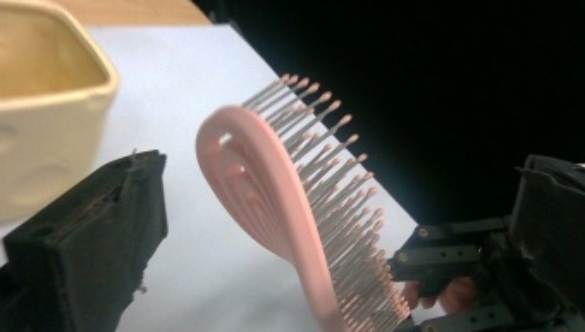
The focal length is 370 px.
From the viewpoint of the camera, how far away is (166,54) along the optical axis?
42.6 cm

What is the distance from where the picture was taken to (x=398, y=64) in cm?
106.1

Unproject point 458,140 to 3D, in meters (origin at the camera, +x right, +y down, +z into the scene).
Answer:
(0.473, -0.074, 1.044)

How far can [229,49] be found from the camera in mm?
502

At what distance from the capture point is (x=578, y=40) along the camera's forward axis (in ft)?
2.69

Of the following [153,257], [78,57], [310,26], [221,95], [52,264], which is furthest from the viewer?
[310,26]

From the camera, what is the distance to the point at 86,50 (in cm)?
21.8

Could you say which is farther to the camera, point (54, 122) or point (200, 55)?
point (200, 55)

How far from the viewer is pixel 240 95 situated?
0.45 meters

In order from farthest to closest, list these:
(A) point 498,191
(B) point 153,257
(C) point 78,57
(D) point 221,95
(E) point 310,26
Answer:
(E) point 310,26, (A) point 498,191, (D) point 221,95, (B) point 153,257, (C) point 78,57

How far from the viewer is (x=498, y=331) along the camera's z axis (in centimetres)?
17.9

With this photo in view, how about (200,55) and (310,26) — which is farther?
(310,26)

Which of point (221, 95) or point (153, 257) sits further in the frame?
point (221, 95)

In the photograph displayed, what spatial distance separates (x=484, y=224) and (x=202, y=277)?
0.20 metres

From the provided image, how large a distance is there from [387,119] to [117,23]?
0.86 m

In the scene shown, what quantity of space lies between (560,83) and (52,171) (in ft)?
3.40

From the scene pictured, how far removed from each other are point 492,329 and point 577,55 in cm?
92.3

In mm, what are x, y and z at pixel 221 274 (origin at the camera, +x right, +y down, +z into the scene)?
(-55, 84, 293)

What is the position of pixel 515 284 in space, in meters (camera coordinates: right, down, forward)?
(0.115, 0.061, 0.189)

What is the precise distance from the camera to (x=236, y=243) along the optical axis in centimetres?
31.8

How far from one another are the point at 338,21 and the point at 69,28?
3.322 ft

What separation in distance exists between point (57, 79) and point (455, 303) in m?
0.29

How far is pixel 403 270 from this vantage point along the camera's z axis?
205 millimetres
